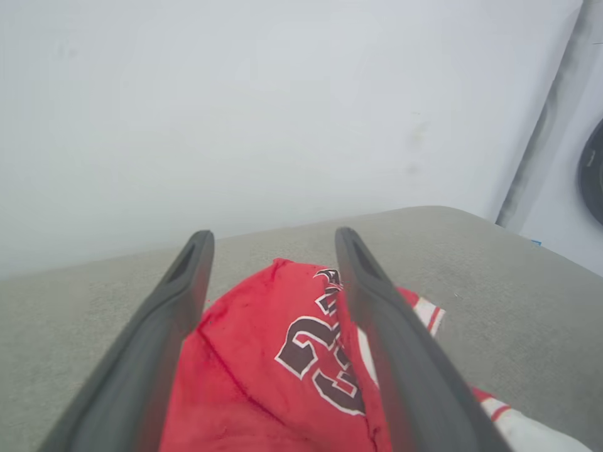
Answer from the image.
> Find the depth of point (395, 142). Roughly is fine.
roughly 77 cm
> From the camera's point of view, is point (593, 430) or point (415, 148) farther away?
point (415, 148)
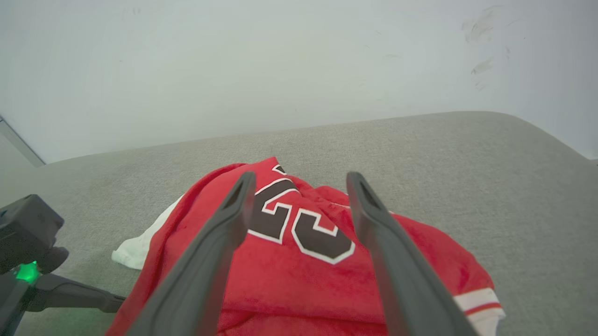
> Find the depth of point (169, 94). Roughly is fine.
roughly 60 cm
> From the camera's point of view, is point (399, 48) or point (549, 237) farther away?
point (399, 48)
